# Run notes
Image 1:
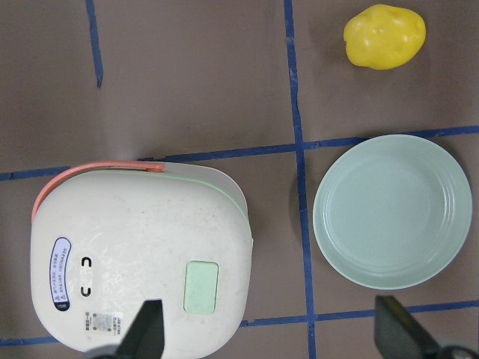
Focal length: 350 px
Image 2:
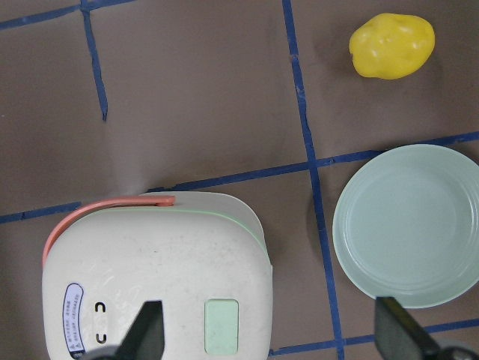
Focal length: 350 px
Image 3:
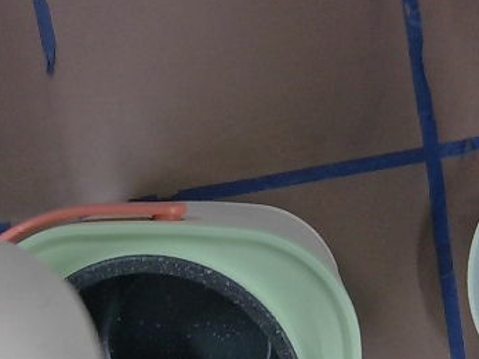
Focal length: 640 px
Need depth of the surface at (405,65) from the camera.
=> 42.7 cm
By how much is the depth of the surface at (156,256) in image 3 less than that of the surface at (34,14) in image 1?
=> 15.4 cm
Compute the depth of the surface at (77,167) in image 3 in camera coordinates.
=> 45.7 cm
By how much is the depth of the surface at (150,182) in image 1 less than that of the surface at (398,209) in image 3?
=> 14.6 cm
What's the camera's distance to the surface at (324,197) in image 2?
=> 43.7 cm
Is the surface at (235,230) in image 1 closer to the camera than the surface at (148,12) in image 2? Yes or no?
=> yes
